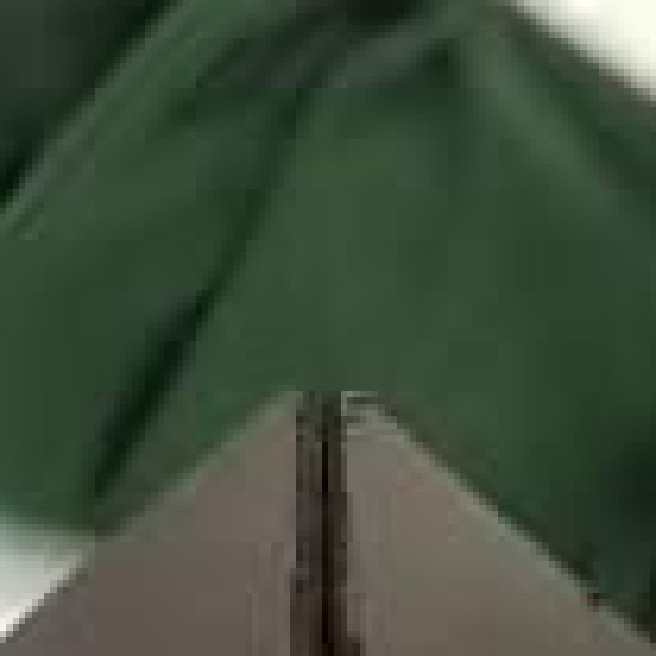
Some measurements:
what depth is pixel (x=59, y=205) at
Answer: 13.7 inches
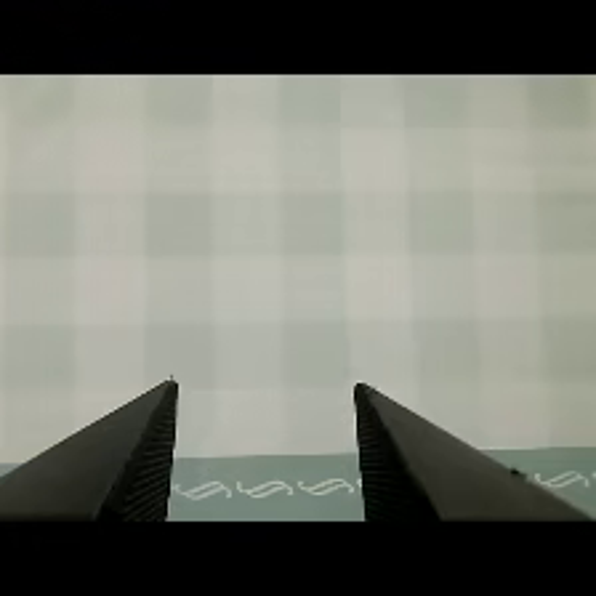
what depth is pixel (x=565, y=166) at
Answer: 15.4 inches
